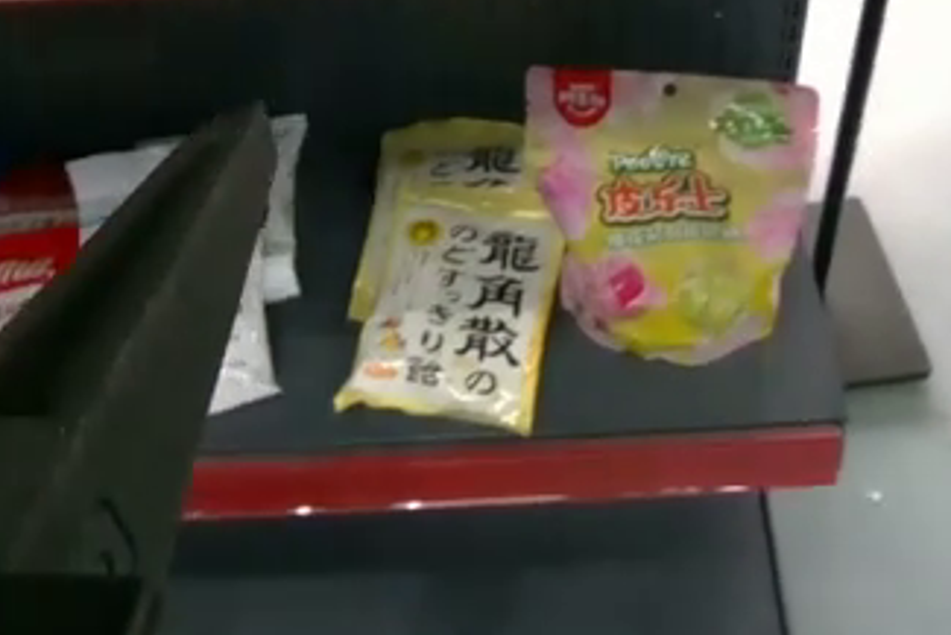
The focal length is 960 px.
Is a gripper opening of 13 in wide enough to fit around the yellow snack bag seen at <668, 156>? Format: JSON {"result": true}
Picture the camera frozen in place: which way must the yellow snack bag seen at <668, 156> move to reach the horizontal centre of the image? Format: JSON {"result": "left"}
